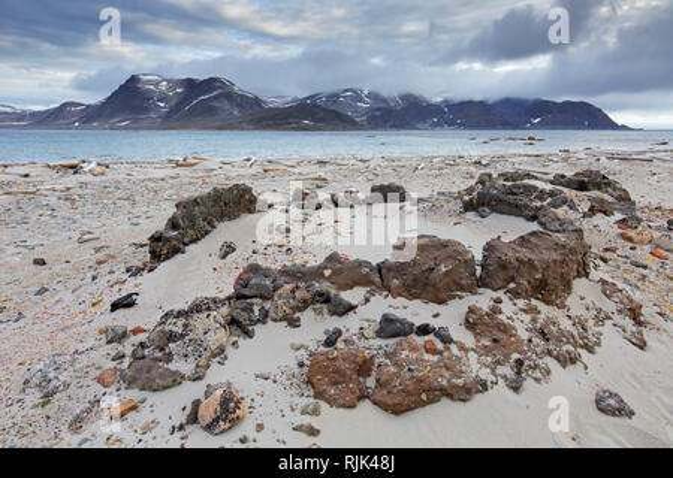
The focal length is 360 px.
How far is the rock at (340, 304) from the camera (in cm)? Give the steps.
Endpoints: (331, 294), (355, 308)
Actual size: about 25.4 cm
Apparent size = sqrt((355 - 331)^2 + (308 - 294)^2) = 28 px
Distance = focal length * actual size / apparent size = 360 * 25.4 / 28 = 326.6 cm
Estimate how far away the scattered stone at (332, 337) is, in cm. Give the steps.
Endpoints: (332, 328), (332, 347)
Actual size: about 15.7 cm
Apparent size = 347 - 328 = 19 px
Distance = focal length * actual size / apparent size = 360 * 15.7 / 19 = 297.5 cm
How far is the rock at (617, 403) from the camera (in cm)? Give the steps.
Endpoints: (595, 395), (635, 414)
Actual size: about 31.5 cm
Apparent size = sqrt((635 - 595)^2 + (414 - 395)^2) = 44 px
Distance = focal length * actual size / apparent size = 360 * 31.5 / 44 = 257.7 cm
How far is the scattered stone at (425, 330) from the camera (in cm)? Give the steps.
Endpoints: (415, 329), (436, 329)
Actual size: about 17.0 cm
Apparent size = 436 - 415 = 21 px
Distance = focal length * actual size / apparent size = 360 * 17.0 / 21 = 291.4 cm
